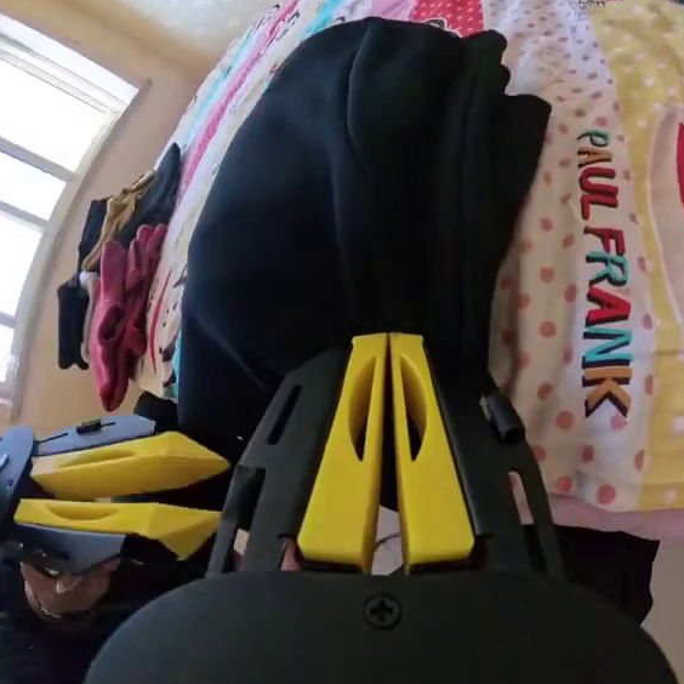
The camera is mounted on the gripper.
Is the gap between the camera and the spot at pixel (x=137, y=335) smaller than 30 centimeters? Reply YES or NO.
NO.

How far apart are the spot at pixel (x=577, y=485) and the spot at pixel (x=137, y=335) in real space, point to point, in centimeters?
About 63.8 centimeters.

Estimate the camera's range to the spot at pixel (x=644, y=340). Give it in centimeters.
About 11.6 centimeters.

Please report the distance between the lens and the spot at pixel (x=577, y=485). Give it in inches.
About 4.9 inches.

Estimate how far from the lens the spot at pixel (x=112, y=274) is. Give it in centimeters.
About 58.7 centimeters.

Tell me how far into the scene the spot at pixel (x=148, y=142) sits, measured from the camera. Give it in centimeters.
About 159.2 centimeters.

